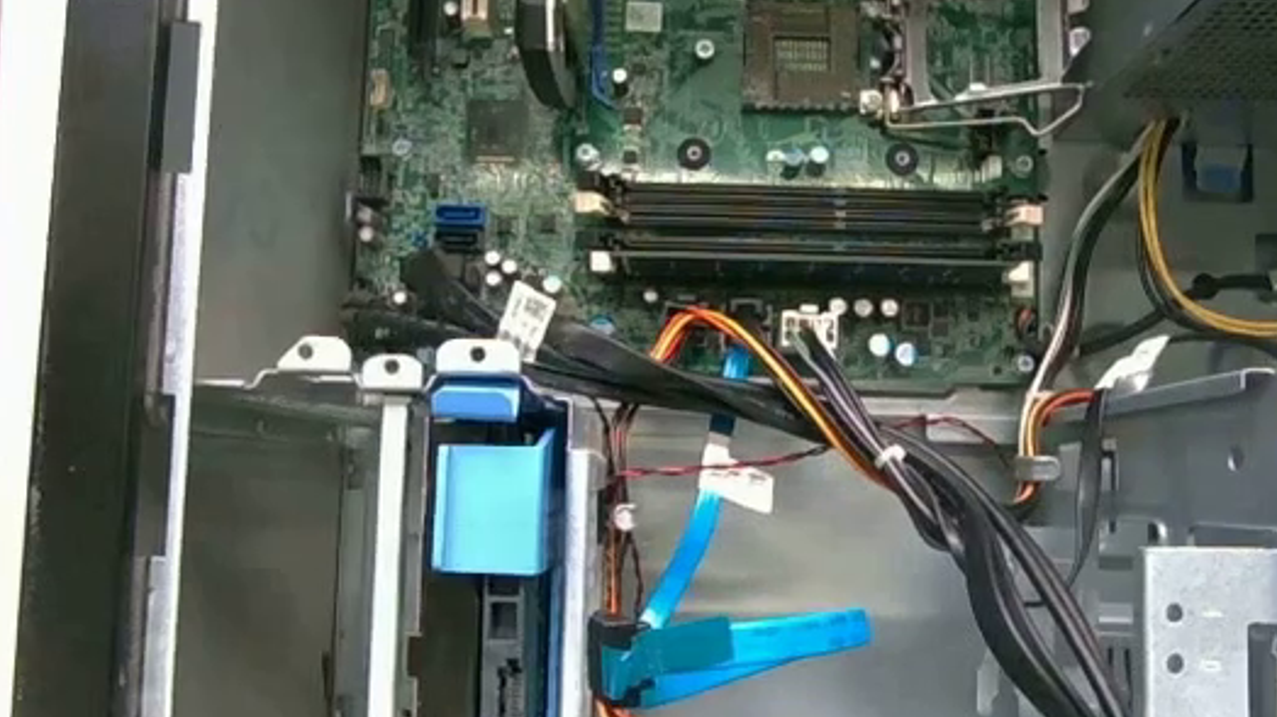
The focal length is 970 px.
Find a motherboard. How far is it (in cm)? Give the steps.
Location: (703, 57)
Edges: (370, 58), (1053, 107)
Size in the image = sqrt((1053 - 370)**2 + (107 - 58)**2) = 685 px
Real size ~ 24.3 cm
Distance = focal length * real size / size in the image = 970 * 24.3 / 685 = 34.4 cm
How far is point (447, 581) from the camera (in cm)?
20.1
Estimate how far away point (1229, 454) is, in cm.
22.3
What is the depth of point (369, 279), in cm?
34.0
